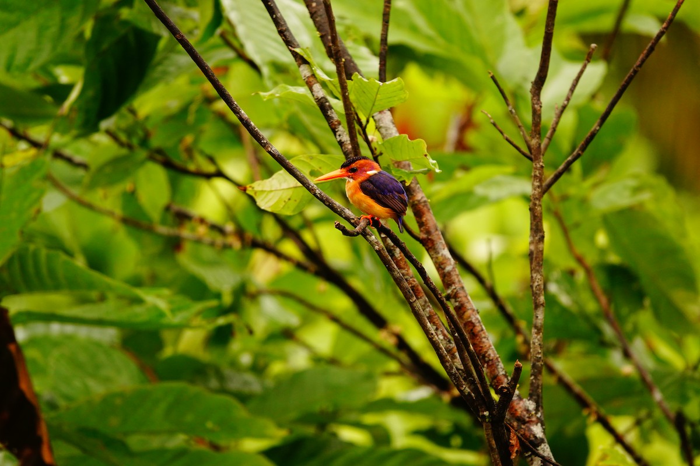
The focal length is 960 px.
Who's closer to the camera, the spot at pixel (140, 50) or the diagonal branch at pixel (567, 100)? the diagonal branch at pixel (567, 100)
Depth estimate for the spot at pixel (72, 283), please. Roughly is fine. 1285 millimetres
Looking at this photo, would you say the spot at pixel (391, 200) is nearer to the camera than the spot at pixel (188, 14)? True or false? true
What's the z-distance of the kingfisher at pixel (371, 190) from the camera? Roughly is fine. 954 millimetres
